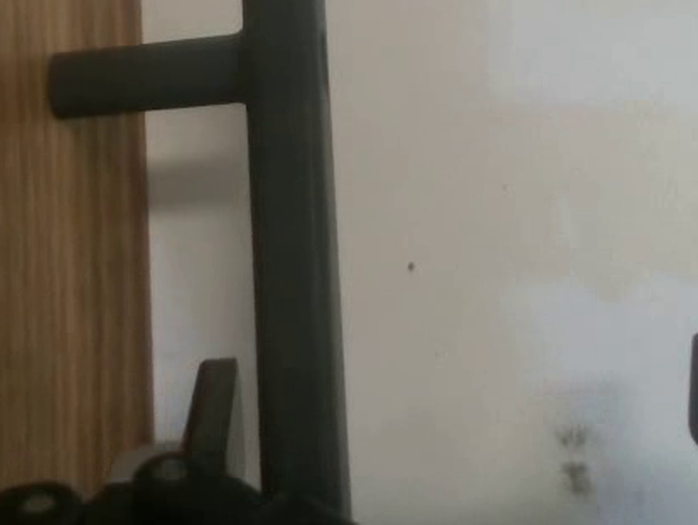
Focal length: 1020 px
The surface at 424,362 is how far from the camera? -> It's 25.1 centimeters away.
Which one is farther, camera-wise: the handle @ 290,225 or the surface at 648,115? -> Probably the surface at 648,115.
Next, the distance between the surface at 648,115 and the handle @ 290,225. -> roughly 10.4 centimeters
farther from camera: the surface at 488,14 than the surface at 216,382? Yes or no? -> Yes
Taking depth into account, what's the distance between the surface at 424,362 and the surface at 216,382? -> Close to 9.7 centimeters.
